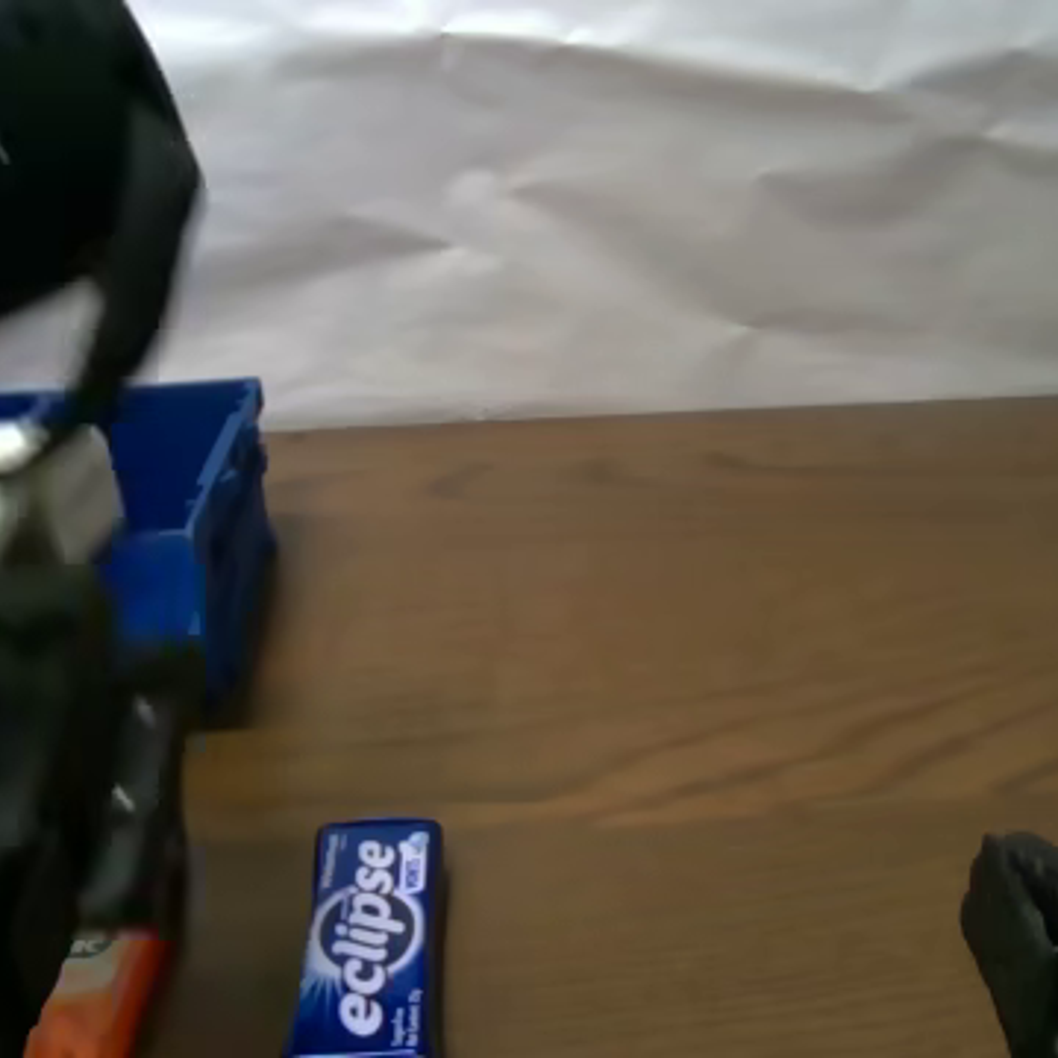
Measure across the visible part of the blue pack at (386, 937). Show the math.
Actual span ~ 3.4 cm
Edge pixels: (309, 936), (432, 939)
Apparent span = sqrt((432 - 309)**2 + (939 - 936)**2) = 123 px
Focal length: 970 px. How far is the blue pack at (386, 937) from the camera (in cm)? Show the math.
Depth = focal length * actual span / apparent span = 970 * 3.4 / 123 = 26.8 cm
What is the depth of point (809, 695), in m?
0.385
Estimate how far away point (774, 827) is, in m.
0.325
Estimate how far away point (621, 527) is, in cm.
50.6
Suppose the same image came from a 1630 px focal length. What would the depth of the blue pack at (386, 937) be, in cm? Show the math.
Depth = focal length * actual span / apparent span = 1630 * 3.4 / 123 = 45.1 cm
